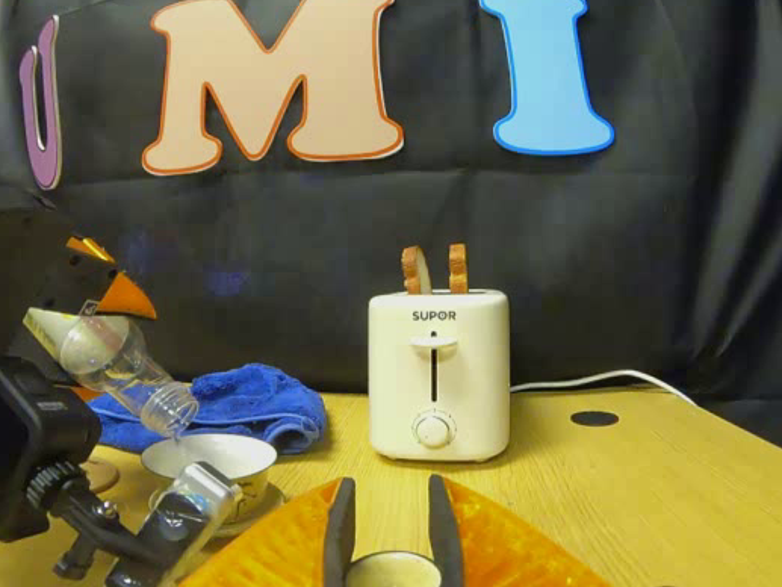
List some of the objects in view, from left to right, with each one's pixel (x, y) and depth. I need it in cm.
1. blue towel: [256, 400]; 47.9 cm
2. white toaster: [439, 360]; 40.3 cm

